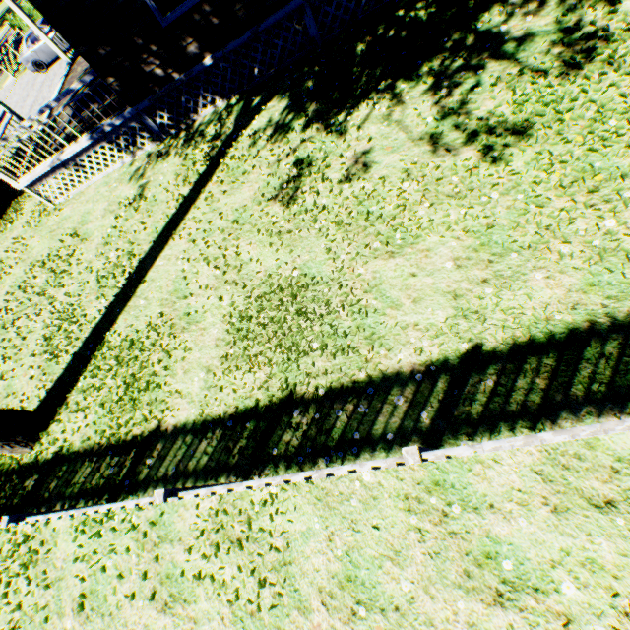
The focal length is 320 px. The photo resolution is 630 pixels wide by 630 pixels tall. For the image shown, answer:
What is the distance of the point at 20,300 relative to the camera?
9.15 meters

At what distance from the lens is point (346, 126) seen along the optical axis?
630cm

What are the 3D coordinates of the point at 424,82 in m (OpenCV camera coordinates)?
(2.02, -4.29, 5.80)

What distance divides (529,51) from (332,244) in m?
4.50

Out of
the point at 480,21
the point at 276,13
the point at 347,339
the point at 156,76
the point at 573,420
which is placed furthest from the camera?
the point at 156,76

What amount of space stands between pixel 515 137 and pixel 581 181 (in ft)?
3.94

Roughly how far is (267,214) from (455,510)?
216 inches

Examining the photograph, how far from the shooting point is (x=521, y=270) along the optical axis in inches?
154

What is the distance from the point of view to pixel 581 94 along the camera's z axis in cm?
450

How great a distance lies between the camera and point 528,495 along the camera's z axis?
3.09 m

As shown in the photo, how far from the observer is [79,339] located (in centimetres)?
719

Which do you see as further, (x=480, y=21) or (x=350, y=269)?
(x=480, y=21)

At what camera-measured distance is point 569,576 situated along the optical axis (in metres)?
2.77

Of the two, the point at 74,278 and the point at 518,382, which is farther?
the point at 74,278

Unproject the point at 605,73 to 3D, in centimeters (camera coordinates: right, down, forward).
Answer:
(408, -339, 442)

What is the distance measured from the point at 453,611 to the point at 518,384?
2.30 metres

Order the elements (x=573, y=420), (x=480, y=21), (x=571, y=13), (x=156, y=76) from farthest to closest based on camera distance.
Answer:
(x=156, y=76) → (x=480, y=21) → (x=571, y=13) → (x=573, y=420)

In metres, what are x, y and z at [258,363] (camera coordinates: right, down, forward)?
(-0.88, 0.76, 4.92)

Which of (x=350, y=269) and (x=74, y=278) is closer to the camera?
(x=350, y=269)

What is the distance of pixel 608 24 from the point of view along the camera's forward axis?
15.6ft

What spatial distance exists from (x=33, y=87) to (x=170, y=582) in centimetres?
2836

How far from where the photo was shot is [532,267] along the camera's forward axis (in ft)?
12.7

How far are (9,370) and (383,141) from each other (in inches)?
400
